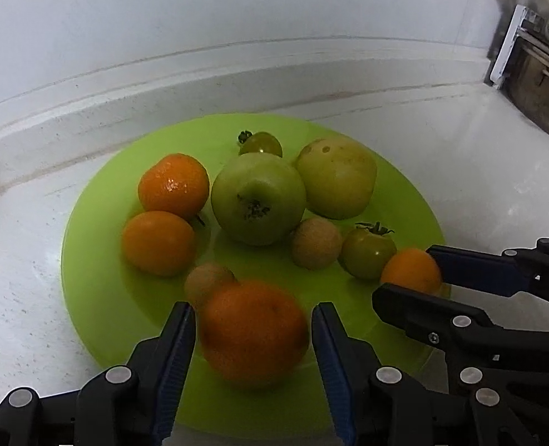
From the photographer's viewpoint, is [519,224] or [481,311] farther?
[519,224]

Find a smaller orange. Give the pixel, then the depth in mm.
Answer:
[411, 272], 150 mm

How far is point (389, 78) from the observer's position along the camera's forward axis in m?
0.36

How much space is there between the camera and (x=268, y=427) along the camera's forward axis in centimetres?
11.7

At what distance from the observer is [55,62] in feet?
0.60

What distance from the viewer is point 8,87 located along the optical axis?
171 millimetres

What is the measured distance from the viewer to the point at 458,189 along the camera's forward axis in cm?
26.4

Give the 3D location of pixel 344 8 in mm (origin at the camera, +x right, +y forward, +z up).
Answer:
(70, 278, 206)

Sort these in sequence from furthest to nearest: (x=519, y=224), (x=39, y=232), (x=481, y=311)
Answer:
(x=519, y=224), (x=39, y=232), (x=481, y=311)

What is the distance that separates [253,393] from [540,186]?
0.37 meters

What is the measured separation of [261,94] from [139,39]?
0.389 feet

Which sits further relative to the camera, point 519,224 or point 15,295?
point 519,224

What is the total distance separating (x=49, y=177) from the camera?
0.22m

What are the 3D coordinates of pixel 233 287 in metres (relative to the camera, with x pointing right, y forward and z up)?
(-0.013, 0.112, -0.021)

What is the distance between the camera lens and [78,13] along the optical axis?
0.550ft

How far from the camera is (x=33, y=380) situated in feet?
0.41

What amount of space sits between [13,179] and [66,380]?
0.17 m

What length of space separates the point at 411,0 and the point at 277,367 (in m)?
0.40

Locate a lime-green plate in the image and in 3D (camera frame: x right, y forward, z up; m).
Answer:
(102,281), at (-0.084, 0.152, -0.029)
